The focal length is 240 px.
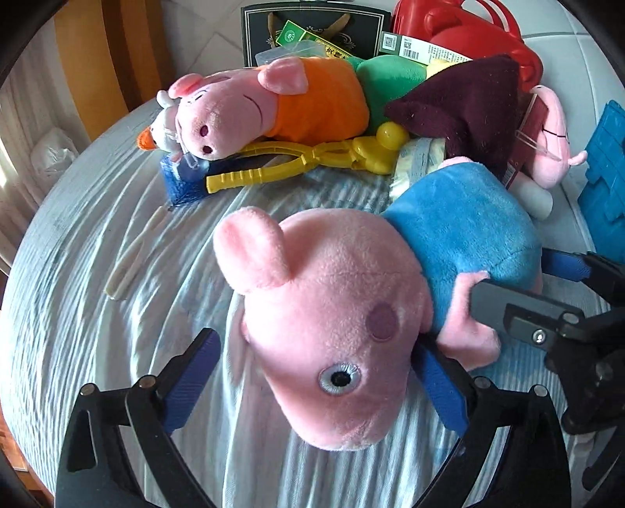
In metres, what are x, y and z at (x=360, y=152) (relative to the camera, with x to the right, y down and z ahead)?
(0.045, -0.105, 0.203)

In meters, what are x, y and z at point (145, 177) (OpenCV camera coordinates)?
(-0.190, -0.100, 0.214)

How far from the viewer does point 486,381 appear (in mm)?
63

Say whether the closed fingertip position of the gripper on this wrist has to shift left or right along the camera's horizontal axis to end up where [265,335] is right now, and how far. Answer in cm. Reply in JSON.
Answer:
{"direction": "left", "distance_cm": 1.9}

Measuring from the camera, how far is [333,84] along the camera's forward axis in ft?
0.558

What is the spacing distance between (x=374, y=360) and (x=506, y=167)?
8.54 inches

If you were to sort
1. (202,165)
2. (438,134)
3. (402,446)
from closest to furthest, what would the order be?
(402,446) → (438,134) → (202,165)

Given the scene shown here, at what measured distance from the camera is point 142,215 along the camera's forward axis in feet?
0.603

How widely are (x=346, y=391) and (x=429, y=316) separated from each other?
0.165 feet

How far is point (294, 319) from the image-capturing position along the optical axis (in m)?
0.089

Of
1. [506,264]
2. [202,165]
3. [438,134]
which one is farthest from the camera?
[202,165]

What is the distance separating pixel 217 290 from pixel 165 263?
54 millimetres

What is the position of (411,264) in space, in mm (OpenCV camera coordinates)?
(44, 0, 100)

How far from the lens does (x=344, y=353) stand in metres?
0.086

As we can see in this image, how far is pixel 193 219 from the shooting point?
18.5 cm

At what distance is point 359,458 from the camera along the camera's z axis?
105 millimetres

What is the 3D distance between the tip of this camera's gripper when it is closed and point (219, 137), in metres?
0.134

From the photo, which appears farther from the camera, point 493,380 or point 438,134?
point 438,134

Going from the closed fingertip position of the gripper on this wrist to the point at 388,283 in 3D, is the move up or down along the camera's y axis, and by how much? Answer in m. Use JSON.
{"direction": "up", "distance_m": 0.027}

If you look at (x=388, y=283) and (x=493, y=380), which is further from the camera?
(x=493, y=380)

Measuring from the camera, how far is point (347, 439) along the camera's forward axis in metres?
0.081

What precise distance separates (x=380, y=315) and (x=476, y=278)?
46 millimetres

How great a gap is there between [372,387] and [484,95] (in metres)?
0.222

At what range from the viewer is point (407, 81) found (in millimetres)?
172

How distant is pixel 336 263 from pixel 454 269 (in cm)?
5.4

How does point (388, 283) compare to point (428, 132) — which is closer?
point (388, 283)

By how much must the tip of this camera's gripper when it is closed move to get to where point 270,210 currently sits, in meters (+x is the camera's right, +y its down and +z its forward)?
(-0.033, -0.079, 0.060)
